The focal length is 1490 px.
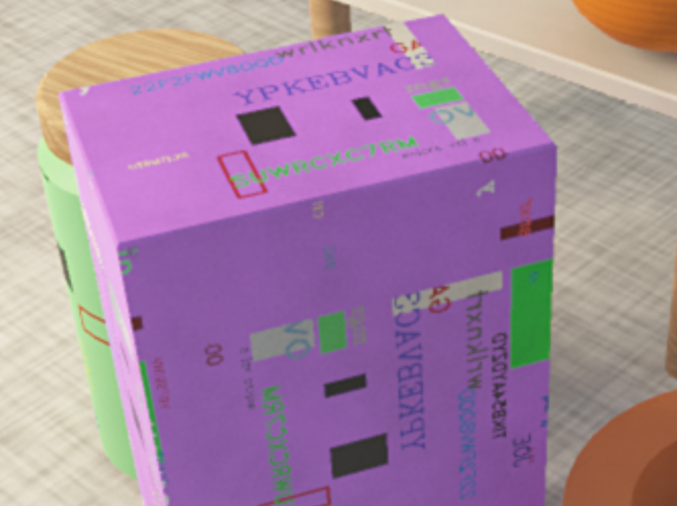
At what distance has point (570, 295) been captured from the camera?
1.826 feet

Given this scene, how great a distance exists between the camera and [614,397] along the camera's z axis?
1.671ft

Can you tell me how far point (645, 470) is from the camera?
415mm

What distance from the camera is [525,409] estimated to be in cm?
36.6

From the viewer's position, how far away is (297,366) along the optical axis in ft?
1.10

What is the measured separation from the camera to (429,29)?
0.37 meters

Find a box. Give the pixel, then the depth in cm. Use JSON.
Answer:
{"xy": [330, 360], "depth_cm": 33.7}

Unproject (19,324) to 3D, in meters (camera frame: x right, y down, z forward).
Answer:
(-0.120, 0.027, 0.563)

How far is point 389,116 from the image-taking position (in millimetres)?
336

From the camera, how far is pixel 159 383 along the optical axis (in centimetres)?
32.5
